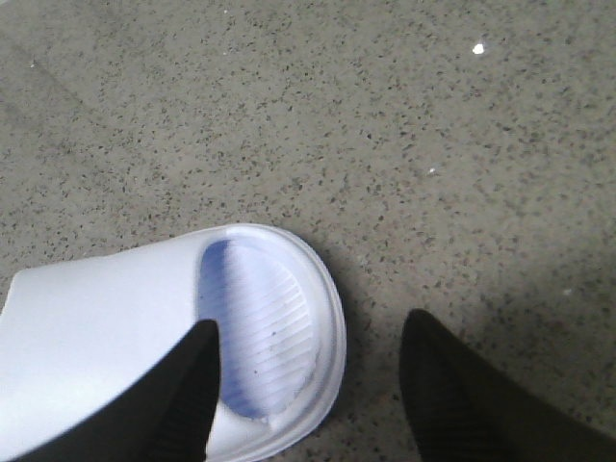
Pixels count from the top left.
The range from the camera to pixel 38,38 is 0.411 metres.
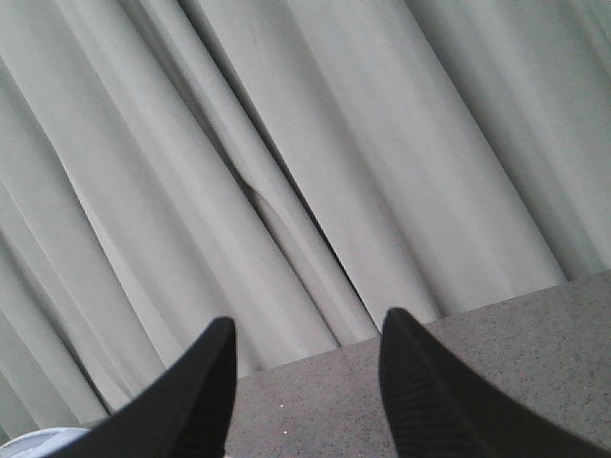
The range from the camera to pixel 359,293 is 0.696 metres.
